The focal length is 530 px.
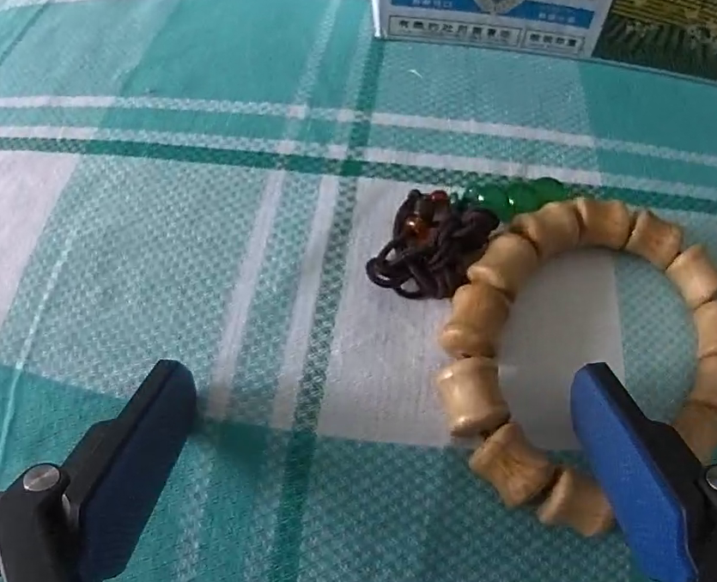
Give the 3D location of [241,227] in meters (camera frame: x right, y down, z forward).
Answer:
(-0.033, -0.017, 0.144)

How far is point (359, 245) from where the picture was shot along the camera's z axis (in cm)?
14.2

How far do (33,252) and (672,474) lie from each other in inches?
6.62

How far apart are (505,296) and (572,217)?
3.0cm

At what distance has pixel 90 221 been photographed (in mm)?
144

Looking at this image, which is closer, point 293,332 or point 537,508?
point 537,508

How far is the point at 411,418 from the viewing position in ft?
0.396

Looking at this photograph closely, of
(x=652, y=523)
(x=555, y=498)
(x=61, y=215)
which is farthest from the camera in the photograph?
(x=61, y=215)

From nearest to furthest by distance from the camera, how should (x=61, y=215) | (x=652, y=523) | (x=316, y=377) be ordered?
1. (x=652, y=523)
2. (x=316, y=377)
3. (x=61, y=215)

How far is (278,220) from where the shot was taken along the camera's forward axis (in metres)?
0.145

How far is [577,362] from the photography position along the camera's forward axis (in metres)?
0.126

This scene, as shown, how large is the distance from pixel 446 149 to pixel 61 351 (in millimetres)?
127

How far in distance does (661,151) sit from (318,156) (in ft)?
0.391

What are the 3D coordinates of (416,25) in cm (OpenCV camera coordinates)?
(2.1, -9.7, 17.6)

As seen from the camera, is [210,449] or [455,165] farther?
[455,165]

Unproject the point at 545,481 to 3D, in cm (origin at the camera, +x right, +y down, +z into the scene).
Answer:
(3.9, 4.1, 10.2)

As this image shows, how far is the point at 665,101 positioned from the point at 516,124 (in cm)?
7.0

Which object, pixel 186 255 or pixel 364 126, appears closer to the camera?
pixel 186 255

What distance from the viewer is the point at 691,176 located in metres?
0.155

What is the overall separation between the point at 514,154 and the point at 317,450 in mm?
106

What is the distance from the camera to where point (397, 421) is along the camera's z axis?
0.394 ft

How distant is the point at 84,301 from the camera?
0.132 metres

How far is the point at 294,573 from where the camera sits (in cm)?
10.4
